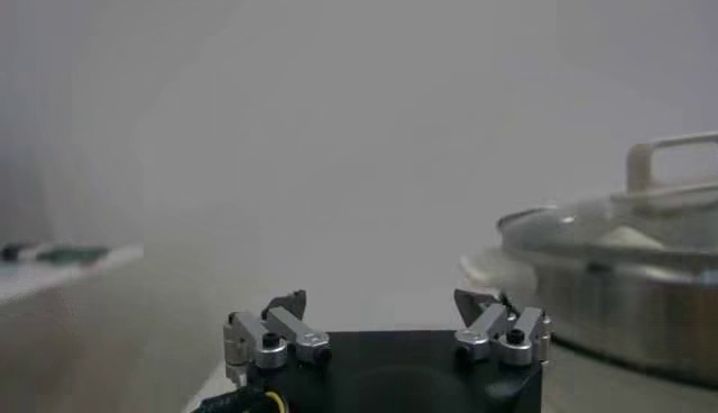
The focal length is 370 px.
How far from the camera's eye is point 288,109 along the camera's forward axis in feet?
2.052

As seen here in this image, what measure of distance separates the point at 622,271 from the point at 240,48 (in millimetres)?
619

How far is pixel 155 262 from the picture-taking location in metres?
0.656

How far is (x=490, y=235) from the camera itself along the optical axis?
25.26 inches

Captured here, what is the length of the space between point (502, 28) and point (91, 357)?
92.8cm

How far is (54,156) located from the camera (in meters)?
0.643

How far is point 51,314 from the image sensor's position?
66.7 cm

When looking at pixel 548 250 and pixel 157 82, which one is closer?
pixel 548 250

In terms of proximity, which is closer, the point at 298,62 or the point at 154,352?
the point at 298,62

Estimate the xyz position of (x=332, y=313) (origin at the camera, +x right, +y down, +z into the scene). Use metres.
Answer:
(-0.054, 0.185, 0.660)

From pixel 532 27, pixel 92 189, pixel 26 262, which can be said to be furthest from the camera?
pixel 92 189

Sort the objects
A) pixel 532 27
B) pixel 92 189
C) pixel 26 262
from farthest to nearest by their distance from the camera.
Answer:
pixel 92 189 > pixel 532 27 > pixel 26 262

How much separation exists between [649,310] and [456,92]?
0.485 meters

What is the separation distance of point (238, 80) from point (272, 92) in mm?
61

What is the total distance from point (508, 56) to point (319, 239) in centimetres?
44.2

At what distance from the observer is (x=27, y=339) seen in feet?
2.204

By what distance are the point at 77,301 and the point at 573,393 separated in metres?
0.783

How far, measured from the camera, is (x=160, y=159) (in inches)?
25.17

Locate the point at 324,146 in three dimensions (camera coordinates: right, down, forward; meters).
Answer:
(-0.065, -0.108, 0.631)

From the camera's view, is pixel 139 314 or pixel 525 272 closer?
pixel 525 272

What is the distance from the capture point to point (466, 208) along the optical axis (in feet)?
2.091

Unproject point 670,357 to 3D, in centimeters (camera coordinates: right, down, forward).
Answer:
(16.2, 7.8, 19.3)

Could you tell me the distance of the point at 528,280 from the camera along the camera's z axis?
0.264 metres
